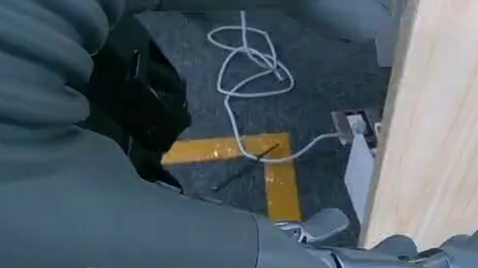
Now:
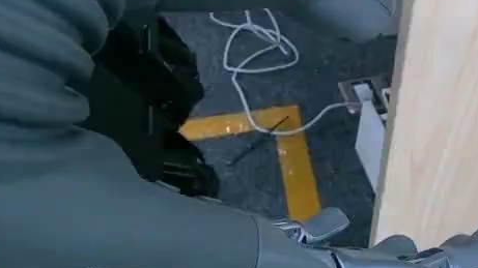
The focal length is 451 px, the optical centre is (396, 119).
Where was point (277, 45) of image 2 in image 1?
[272, 70]
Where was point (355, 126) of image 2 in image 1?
[345, 159]
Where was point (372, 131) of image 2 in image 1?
[362, 164]
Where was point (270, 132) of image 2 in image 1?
[258, 159]
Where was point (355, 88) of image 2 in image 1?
[348, 118]
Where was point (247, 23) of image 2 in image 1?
[243, 46]
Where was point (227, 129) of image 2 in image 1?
[215, 154]
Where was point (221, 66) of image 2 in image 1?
[214, 89]
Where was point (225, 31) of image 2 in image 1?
[221, 53]
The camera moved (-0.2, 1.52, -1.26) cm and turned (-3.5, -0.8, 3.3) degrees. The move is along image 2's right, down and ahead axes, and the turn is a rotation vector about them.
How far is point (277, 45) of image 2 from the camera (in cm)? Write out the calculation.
In image 1: (272, 70)
Lens distortion: small
Corrected for the turn = (272, 70) rotated by (3.5, 0.8, -3.3) degrees = (274, 49)
Shift in y = 49 − 45 = 4 px, too small to triangulate
Depth by eye ≈ 121.8 cm
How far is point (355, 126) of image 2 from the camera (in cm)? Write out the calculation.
In image 1: (345, 159)
Lens distortion: small
Corrected for the turn = (345, 159) rotated by (3.5, 0.8, -3.3) degrees = (353, 134)
Shift in y = 134 − 126 = 8 px, too small to triangulate
Depth by eye ≈ 107.5 cm
